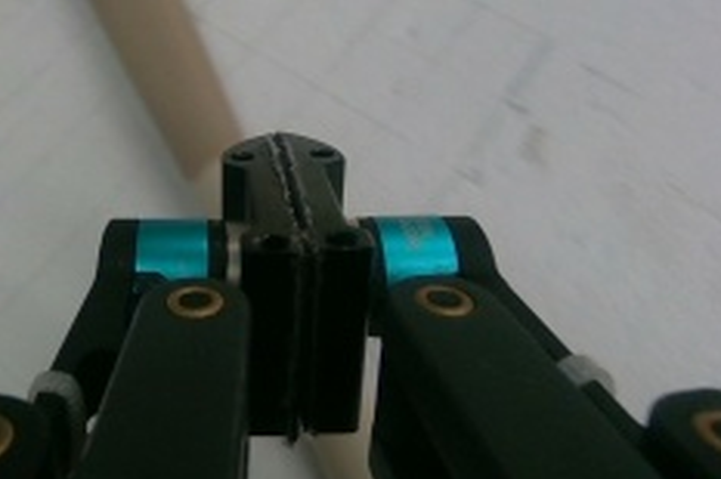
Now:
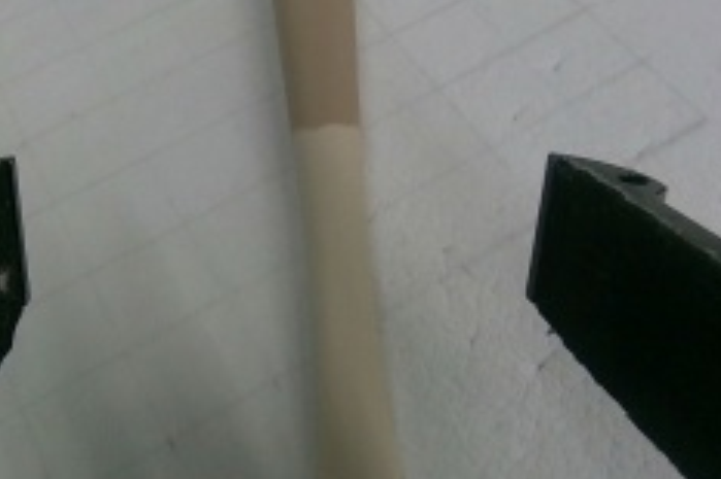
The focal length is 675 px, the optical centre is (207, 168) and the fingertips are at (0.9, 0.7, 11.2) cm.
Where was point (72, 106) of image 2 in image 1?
out of view
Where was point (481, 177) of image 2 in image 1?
[387, 157]
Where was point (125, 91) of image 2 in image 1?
[7, 191]
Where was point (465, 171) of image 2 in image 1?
[371, 156]
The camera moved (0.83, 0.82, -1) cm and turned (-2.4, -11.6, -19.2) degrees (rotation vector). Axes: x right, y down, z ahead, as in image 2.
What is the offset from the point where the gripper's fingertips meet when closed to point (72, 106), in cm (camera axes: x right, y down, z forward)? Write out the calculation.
In image 1: out of view, so can't triangulate
Estimated depth: about 17.0 cm
Right of the camera = (x - centre x) * depth / focal length = (72 - 207) * 17.0 / 675 = -3.4 cm
Down from the camera = (y - centre y) * depth / focal length = (106 - 168) * 17.0 / 675 = -1.6 cm
Offset = (right, down, depth) - fingertips = (-3.4, -1.6, 17.0) - (0.9, 0.7, 11.2) = (-4.3, -2.3, 5.8) cm
Between the fingers? no
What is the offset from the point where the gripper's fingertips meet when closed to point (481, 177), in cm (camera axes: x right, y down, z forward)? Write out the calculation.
In image 1: (387, 157)
Lens distortion: small
With the camera's turn undone = (387, 157) rotated by (2.4, 11.6, 19.2) degrees = (539, 216)
Shift in x = 539 - 481 = 58 px
Pixels from centre = 539 - 207 = 332 px
Depth = (focal length * move right - pixels from centre * move ahead) / shift = (675 * 0.83 - 332 * (-1)) / 58 = (560.25 - (-332)) / 58 = 892.25 / 58 = 15.4 cm
Right of the camera = (x - centre x) * depth / focal length = (481 - 207) * 15.4 / 675 = 6.3 cm
Down from the camera = (y - centre y) * depth / focal length = (177 - 168) * 15.4 / 675 = 0.2 cm
Offset = (right, down, depth) - fingertips = (6.3, 0.2, 15.4) - (0.9, 0.7, 11.2) = (5.4, -0.5, 4.2) cm
Between the fingers? no
